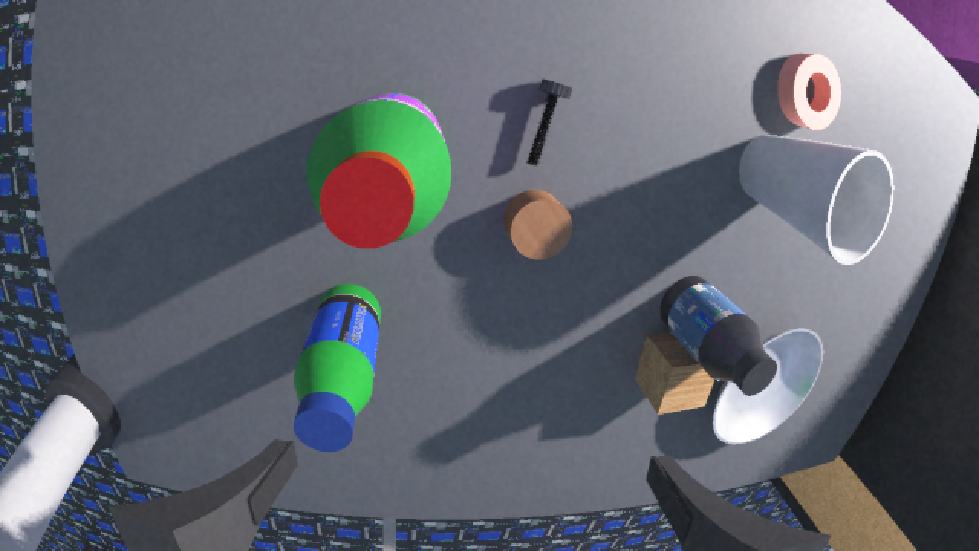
Q1. How big a vertical shift, in the tool frame, aims the gripper at the roll of tape at <796, 91> (inches)?
A1. up by 6.6 in

Q2. Which gripper-frame move puts the fingers right at pixel <289, 104> (inches)?
A2. left by 4.5 in, up by 5.4 in and forward by 5.7 in

Q3. tcp to the bottle at <718, 334> along the approach axis, how far
[inches]
A3. about 5.9 in

Q4. need the TCP aimed at the bottle at <375, 179>, camera frame up or down?
A4. up

